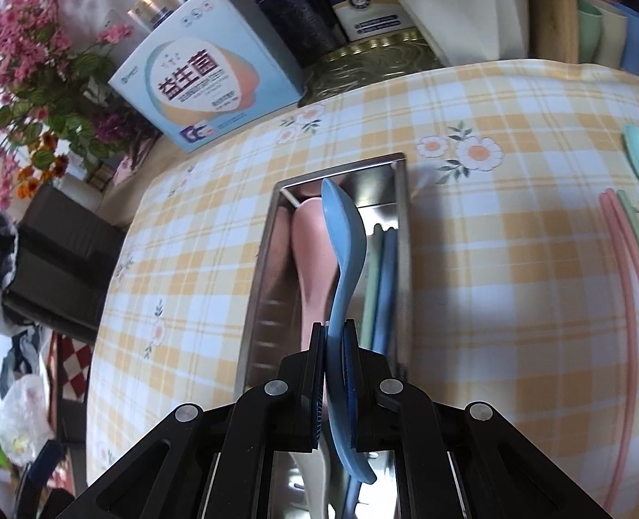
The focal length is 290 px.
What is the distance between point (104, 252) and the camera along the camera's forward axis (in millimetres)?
558

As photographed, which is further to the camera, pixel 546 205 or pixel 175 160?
pixel 175 160

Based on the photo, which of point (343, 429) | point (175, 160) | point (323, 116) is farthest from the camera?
point (175, 160)

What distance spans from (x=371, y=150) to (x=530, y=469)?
24.4 cm

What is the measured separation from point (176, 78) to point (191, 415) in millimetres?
473

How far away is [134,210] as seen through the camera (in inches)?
21.88

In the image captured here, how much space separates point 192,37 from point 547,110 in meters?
0.434

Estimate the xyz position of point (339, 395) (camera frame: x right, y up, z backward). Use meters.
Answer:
(0.007, -0.050, -0.096)

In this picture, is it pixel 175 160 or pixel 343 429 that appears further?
pixel 175 160

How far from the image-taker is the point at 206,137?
46.8cm

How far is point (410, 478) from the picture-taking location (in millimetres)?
45

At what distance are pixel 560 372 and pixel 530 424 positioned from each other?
1.29 inches

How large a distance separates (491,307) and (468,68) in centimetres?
24.9

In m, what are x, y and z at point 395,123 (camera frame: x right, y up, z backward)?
(0.069, 0.126, -0.237)

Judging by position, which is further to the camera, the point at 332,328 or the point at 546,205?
the point at 546,205

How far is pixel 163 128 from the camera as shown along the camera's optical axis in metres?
0.445

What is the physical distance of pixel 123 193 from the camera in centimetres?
67.3

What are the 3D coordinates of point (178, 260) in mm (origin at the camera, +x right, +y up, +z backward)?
(-162, -1, -301)

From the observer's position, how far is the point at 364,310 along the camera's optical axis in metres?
0.171

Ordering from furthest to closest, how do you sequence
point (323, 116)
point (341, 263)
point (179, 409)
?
point (323, 116) > point (341, 263) > point (179, 409)

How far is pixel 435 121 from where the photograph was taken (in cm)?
21.7

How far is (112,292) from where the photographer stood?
14.60 inches

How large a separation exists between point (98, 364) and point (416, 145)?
1.647 feet
